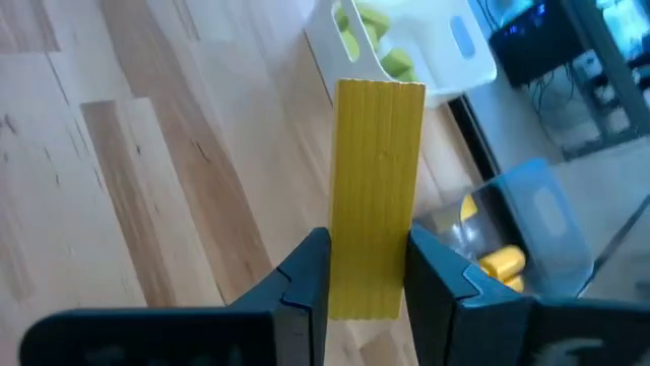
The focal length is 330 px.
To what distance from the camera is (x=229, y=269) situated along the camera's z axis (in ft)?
0.797

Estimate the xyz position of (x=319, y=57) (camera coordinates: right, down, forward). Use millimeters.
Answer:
(-12, -132, 342)

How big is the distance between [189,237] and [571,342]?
0.781ft

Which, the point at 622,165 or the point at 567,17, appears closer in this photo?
the point at 567,17

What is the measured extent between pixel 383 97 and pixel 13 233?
0.226 metres

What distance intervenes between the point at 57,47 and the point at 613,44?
3.174 metres

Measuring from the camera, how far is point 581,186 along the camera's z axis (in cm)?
266.2

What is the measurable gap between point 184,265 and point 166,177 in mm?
65

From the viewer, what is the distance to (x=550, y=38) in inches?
93.10

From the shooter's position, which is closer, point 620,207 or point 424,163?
point 424,163

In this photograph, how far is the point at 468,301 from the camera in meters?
0.061

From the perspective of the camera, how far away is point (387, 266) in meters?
0.098

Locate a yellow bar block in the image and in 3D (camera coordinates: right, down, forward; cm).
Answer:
(379,174), at (1.4, -0.3, 9.3)

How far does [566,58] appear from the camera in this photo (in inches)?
92.03

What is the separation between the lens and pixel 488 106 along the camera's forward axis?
228.2cm

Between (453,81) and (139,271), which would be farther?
(453,81)

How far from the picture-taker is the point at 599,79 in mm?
2720

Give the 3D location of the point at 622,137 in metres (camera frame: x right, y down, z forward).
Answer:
(2.250, -0.358, 2.516)
